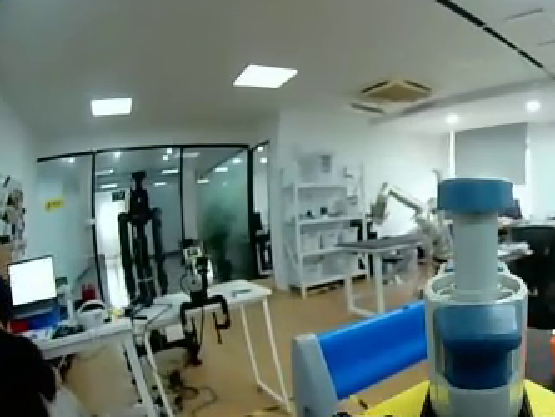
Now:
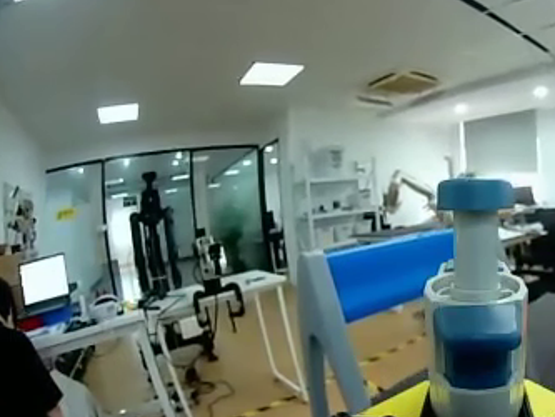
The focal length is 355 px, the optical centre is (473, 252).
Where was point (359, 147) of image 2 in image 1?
[349, 153]
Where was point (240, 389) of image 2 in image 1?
[223, 396]
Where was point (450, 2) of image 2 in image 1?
[447, 15]
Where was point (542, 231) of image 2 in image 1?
[527, 250]
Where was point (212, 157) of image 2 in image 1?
[202, 154]
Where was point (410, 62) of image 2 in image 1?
[404, 71]
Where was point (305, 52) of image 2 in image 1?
[299, 57]
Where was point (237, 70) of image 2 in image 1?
[231, 72]
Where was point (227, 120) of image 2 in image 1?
[219, 119]
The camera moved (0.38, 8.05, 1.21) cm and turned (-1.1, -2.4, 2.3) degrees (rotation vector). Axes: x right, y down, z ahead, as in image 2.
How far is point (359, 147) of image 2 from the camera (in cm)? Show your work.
Same point in image 1: (349, 153)
Lens distortion: too large to triangulate
Depth ~ 511.7 cm
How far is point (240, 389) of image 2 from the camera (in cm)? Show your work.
Same point in image 1: (223, 396)
Lens distortion: too large to triangulate
Depth ~ 180.6 cm
